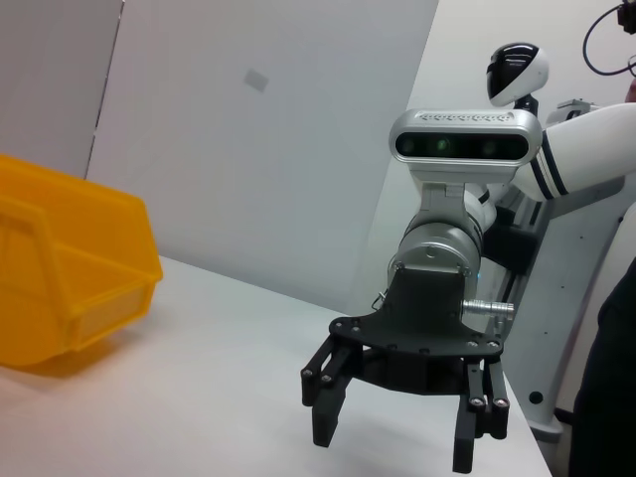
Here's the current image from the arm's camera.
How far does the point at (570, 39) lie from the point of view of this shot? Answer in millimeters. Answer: 2147 mm
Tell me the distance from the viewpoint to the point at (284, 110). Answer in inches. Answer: 32 in
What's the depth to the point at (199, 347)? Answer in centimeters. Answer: 56 cm
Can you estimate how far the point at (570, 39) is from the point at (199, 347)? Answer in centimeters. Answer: 205 cm
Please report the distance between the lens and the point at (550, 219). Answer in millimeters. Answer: 1876 mm
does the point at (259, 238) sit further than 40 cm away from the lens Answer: Yep
